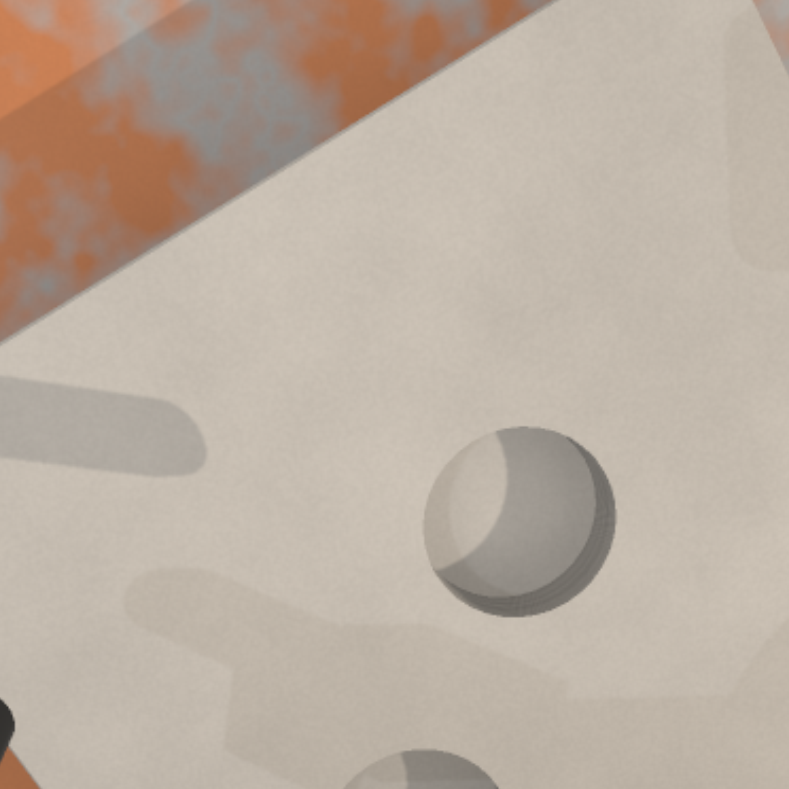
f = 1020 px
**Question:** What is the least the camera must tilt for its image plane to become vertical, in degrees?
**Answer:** ~78 deg.

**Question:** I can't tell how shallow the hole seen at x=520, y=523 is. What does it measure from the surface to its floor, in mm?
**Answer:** ~9 mm.

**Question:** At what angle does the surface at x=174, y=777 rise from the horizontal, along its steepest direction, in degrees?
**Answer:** ~0 deg.

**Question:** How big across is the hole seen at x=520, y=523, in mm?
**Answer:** ~30 mm.

